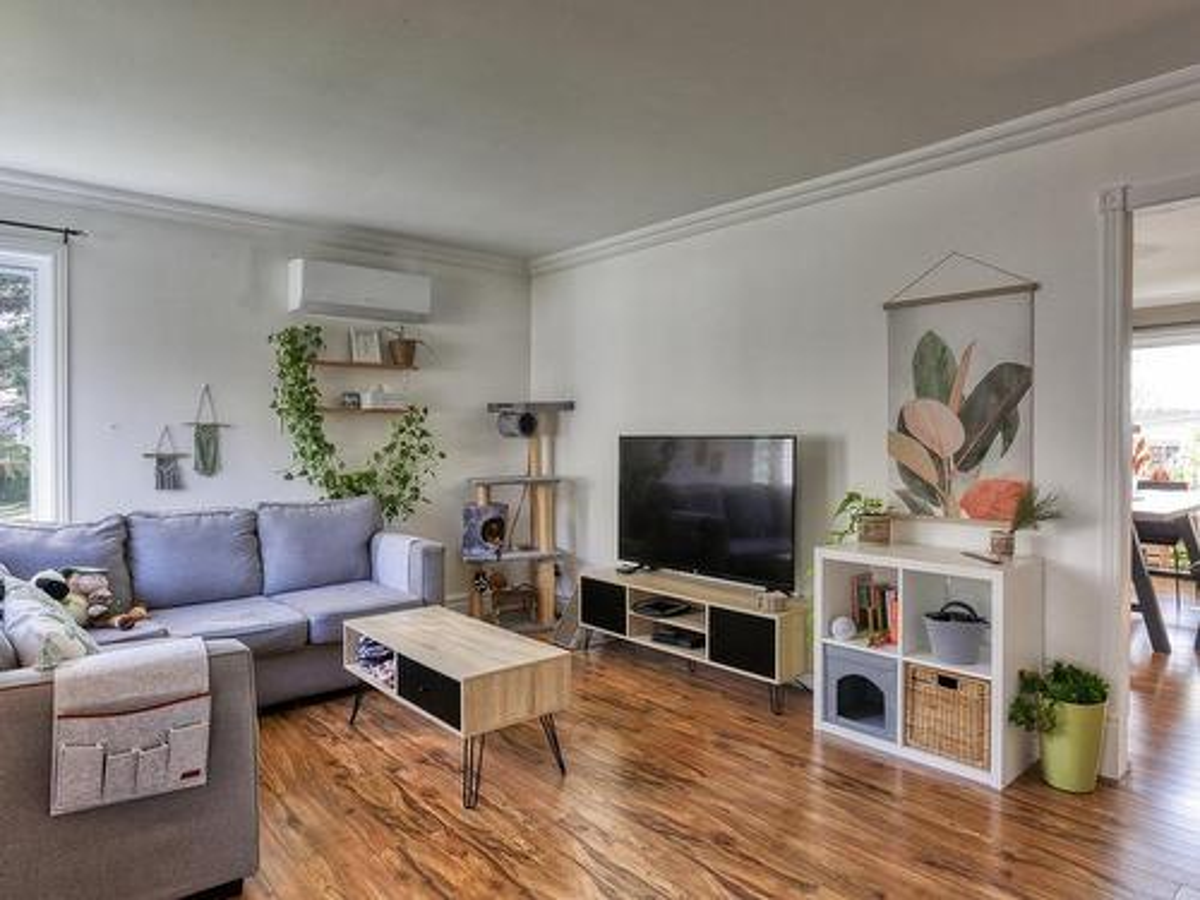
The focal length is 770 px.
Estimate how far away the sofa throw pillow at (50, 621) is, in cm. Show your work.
Endpoints: (3, 577), (75, 660)
Real size ≈ 28.2 cm
Size in pixels = √((75 − 3)² + (660 − 577)²) = 110 px
Distance from the camera = focal length × real size / size in pixels = 770 × 28.2 / 110 = 197.4 cm
